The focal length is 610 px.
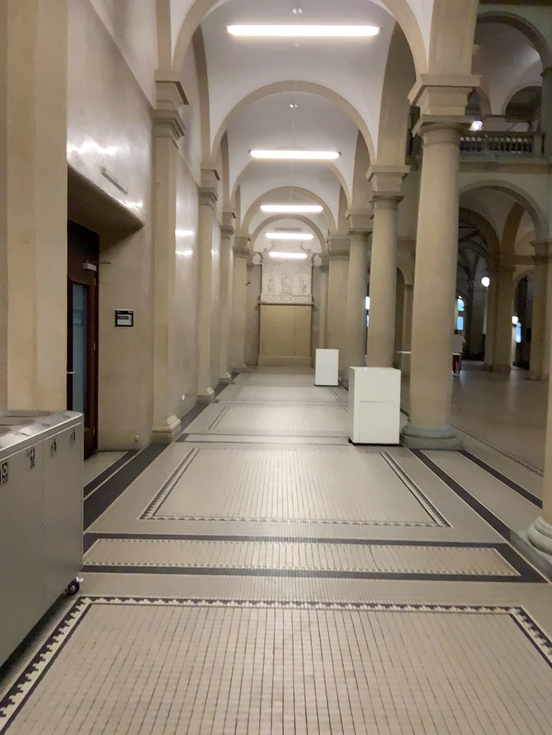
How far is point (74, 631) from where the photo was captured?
2969mm

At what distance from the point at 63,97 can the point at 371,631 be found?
3.72 metres

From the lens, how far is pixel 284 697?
2479 mm

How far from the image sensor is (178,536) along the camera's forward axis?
4.38 meters

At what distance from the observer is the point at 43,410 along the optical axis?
135 inches

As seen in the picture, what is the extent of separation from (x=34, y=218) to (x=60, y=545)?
6.33 ft

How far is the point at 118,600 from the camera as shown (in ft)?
10.9

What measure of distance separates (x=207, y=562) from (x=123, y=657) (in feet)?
3.92

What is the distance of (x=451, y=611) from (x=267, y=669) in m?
1.14

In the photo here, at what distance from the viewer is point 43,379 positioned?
383 cm

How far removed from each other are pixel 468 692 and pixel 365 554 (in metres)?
1.60

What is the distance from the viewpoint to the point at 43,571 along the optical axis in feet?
9.52

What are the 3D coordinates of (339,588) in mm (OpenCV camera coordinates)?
(360, 1297, 3549)

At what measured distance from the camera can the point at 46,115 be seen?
3809 millimetres

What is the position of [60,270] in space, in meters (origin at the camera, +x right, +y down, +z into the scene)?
(-1.35, -0.59, 3.80)

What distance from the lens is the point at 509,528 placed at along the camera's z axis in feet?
15.0

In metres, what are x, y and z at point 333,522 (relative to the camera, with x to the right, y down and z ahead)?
(0.43, 1.21, 4.72)
